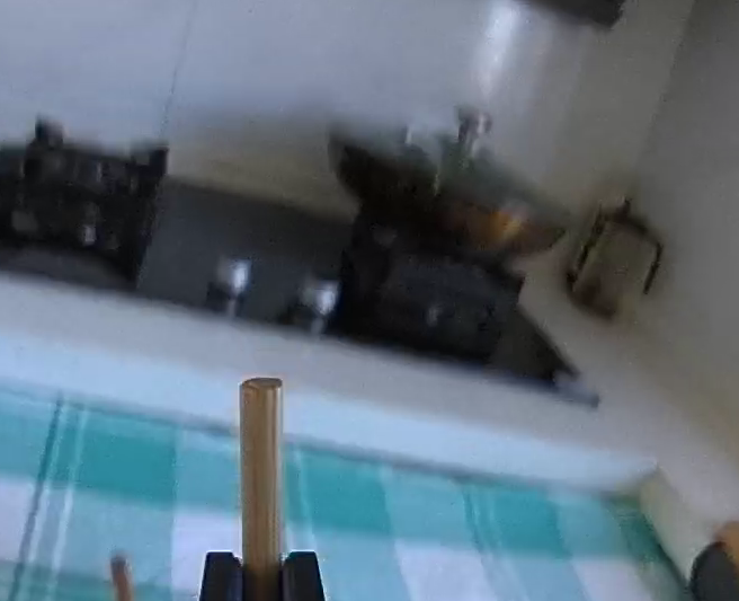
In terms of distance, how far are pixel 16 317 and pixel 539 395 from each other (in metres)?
0.510

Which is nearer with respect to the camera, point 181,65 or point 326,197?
point 181,65

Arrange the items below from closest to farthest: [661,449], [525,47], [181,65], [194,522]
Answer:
1. [194,522]
2. [661,449]
3. [181,65]
4. [525,47]

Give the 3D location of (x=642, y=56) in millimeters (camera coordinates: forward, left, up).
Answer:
(1104, -485, 431)

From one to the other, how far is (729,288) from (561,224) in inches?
12.73

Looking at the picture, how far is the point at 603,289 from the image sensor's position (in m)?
1.118

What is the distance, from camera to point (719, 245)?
947 millimetres

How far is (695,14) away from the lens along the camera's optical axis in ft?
3.485

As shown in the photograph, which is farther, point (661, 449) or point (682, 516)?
point (661, 449)

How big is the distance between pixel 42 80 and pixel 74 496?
2.406ft

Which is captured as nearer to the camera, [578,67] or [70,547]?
[70,547]

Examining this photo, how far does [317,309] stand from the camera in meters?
0.680

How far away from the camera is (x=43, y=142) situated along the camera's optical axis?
2.410 feet

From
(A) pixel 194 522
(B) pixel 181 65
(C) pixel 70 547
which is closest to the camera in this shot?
(C) pixel 70 547

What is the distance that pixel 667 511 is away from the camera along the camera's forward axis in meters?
0.633

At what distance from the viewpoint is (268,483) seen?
0.114 meters

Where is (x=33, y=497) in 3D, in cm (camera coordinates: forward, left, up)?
(40.6, 22.0, -12.7)

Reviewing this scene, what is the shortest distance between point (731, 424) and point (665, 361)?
168 millimetres

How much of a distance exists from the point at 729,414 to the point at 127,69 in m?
0.973

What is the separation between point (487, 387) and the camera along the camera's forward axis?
2.244 ft

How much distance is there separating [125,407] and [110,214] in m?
0.267

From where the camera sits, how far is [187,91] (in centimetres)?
98.2

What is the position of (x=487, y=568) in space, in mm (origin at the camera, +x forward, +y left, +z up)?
(515, -98, -206)
